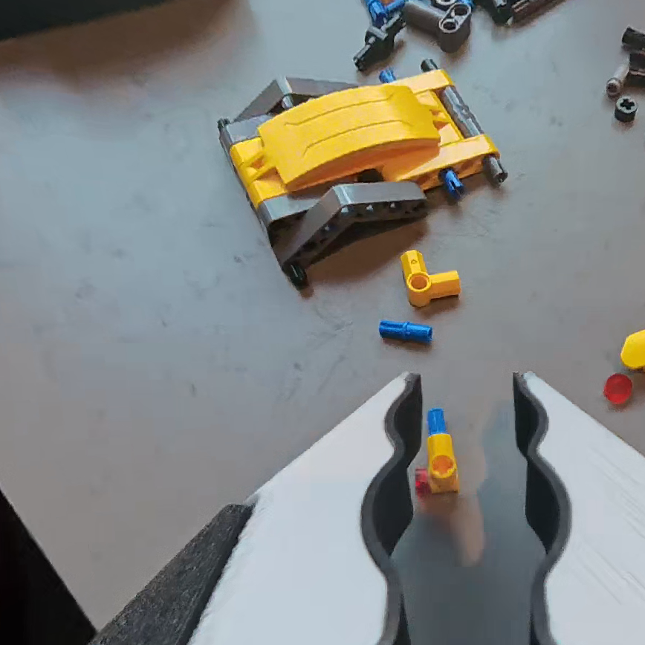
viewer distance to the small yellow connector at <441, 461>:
6 inches.
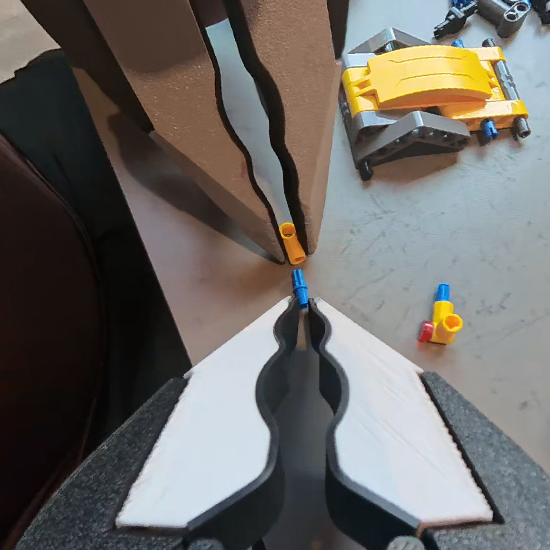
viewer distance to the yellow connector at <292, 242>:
6 inches.
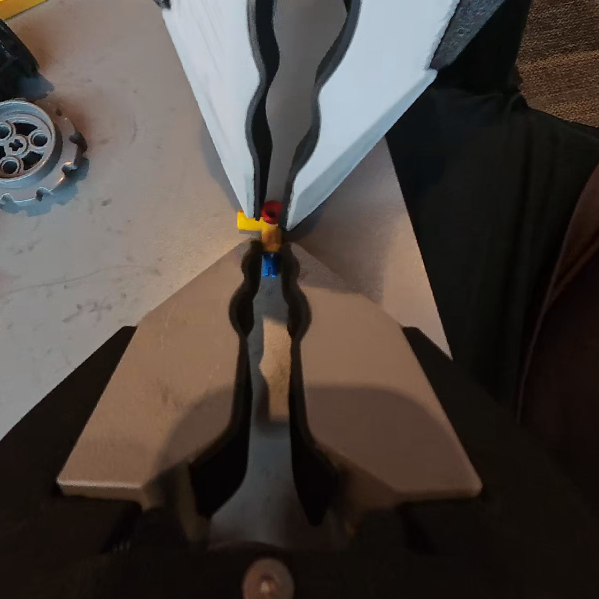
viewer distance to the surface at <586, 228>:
10 inches.
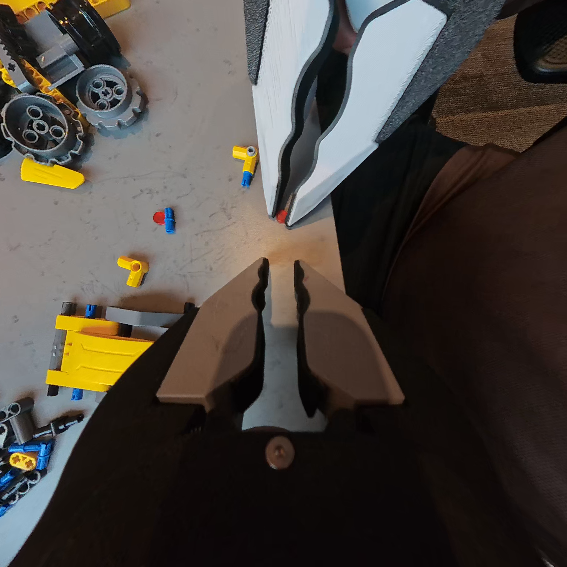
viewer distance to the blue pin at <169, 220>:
6 inches.
